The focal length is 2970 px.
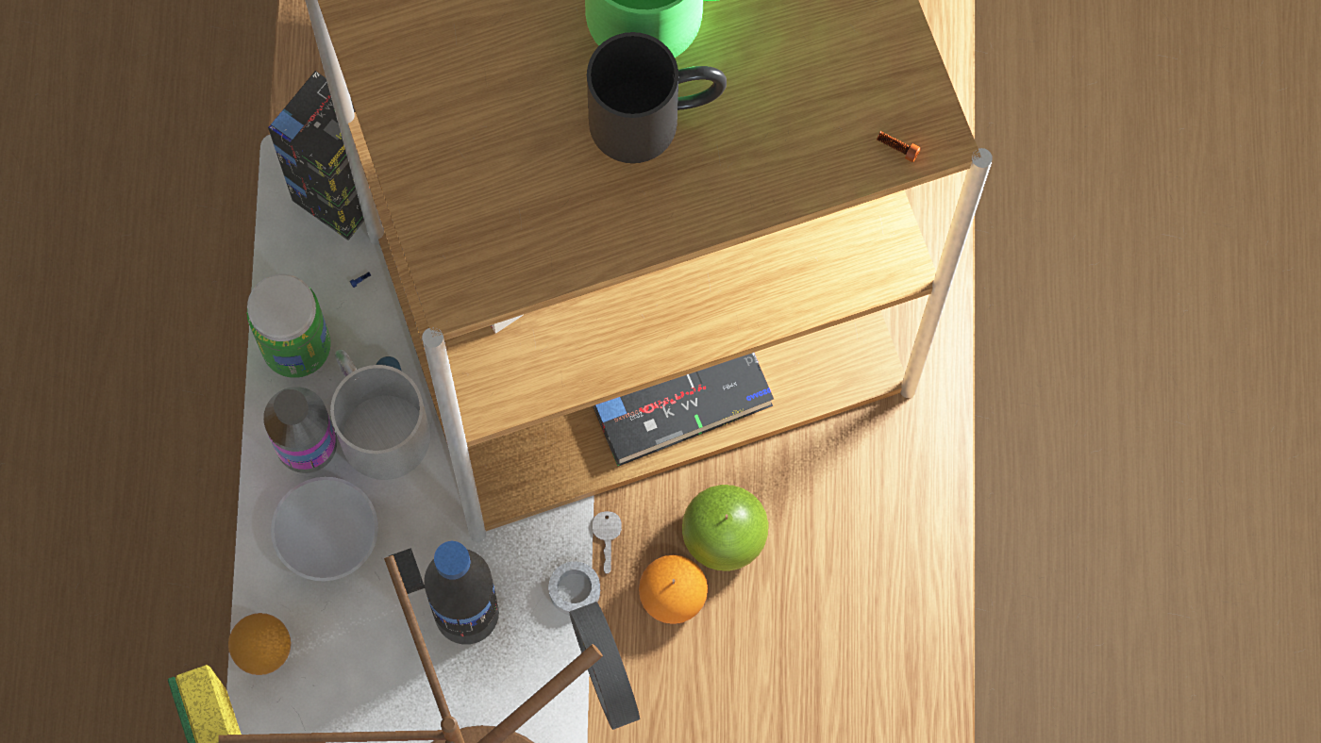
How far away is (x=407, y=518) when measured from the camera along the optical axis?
2779 mm

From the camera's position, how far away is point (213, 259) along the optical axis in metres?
3.757

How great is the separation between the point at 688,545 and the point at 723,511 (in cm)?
5.0

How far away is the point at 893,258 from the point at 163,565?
143.0 centimetres

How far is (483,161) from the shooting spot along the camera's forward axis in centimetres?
220.8

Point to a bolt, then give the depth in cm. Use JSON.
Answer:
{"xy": [899, 146], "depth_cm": 220.4}

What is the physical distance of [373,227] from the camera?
280.6 cm

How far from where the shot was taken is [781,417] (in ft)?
9.162

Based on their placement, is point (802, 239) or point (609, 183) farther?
point (802, 239)

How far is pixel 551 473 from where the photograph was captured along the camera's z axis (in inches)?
109.28

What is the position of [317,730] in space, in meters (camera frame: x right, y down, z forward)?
(-0.314, 0.329, 2.722)

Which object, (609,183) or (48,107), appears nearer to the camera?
(609,183)

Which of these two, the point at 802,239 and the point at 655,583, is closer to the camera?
the point at 802,239

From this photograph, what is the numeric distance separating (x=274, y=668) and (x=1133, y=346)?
56.30 inches

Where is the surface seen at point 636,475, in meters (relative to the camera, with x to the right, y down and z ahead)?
(-0.022, 0.097, 2.776)

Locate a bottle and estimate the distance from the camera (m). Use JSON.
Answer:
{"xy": [300, 429], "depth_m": 2.687}

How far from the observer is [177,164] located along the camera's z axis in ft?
12.442

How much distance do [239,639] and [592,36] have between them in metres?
0.751

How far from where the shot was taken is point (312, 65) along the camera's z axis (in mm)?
2908
